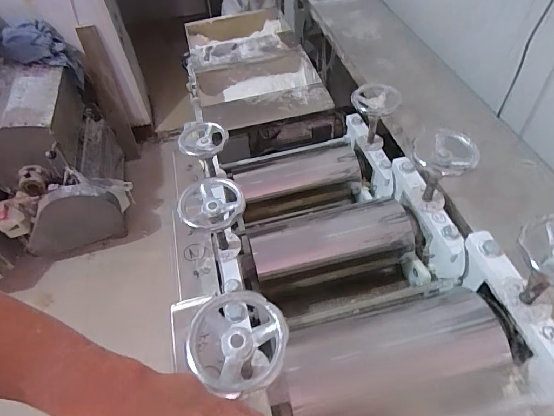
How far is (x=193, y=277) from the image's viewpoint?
48.7 cm

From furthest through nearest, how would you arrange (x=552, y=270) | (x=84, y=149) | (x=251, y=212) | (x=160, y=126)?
(x=160, y=126), (x=84, y=149), (x=251, y=212), (x=552, y=270)

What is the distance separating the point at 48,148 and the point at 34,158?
0.264 ft

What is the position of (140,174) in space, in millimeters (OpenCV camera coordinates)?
(-811, -204, 2251)

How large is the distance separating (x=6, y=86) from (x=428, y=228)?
1447 millimetres

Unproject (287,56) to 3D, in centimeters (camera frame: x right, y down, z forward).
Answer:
(2.8, -39.5, 98.2)

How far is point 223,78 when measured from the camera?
3.190ft

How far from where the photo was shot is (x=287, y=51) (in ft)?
3.20

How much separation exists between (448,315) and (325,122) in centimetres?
51.4

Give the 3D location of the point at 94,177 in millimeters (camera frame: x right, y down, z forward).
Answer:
(-758, -129, 1566)

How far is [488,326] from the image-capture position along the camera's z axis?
0.42m

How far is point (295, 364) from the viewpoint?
0.40m

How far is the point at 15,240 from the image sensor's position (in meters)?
1.54

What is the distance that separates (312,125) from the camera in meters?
0.84

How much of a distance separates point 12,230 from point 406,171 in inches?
57.49

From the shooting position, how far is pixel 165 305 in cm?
159.3

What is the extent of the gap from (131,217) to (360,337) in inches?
62.99

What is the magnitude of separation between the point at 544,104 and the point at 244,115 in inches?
21.27

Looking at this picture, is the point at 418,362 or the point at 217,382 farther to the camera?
the point at 418,362

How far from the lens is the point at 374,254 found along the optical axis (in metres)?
0.56

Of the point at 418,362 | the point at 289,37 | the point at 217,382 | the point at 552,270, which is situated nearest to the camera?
the point at 217,382

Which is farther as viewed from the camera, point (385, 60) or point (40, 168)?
point (40, 168)
